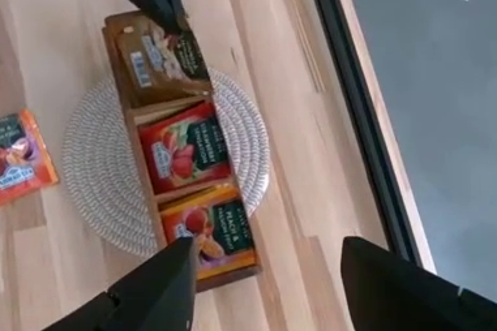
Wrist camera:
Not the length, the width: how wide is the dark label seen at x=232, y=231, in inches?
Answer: I'd put it at 1.2in.
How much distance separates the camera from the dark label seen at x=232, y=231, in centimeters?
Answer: I'd estimate 34.1cm.
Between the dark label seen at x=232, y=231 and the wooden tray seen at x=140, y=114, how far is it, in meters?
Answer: About 0.129m, straight-line.
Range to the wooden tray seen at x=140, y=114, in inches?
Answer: 14.3in from the camera.
